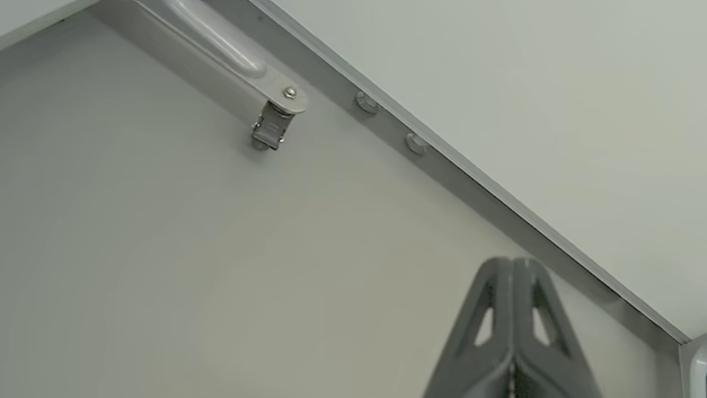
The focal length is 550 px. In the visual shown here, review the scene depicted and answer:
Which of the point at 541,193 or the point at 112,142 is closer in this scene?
the point at 112,142

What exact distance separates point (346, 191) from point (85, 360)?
38.7 cm

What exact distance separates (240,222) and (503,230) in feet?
1.447

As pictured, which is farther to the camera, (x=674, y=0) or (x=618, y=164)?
(x=618, y=164)

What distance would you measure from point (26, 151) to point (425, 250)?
1.522 ft

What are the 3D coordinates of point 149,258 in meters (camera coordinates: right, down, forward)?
(-0.201, 0.063, 0.615)

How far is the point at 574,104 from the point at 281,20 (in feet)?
1.367

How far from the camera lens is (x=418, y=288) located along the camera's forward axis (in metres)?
0.752

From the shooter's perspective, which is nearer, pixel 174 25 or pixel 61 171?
pixel 61 171

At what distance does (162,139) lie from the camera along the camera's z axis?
28.19 inches

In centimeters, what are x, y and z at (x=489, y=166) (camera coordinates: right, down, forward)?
(20.3, -5.2, 82.2)

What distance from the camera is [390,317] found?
2.301 feet

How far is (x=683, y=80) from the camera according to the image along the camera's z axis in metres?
0.645

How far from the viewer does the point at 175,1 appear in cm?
71.2

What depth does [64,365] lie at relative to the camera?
517 millimetres

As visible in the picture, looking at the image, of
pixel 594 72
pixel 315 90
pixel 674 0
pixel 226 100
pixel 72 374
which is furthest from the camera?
pixel 315 90

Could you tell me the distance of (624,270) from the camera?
82.6 cm

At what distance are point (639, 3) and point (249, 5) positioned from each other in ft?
1.757

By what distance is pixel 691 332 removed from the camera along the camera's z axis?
0.836 metres

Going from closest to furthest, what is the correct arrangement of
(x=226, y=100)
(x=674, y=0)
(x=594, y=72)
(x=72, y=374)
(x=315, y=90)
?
(x=72, y=374) < (x=674, y=0) < (x=594, y=72) < (x=226, y=100) < (x=315, y=90)

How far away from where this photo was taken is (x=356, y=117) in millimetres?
911

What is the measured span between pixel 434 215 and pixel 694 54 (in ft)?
1.391

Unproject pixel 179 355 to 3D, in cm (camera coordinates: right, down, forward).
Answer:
(-16.4, 15.1, 56.3)
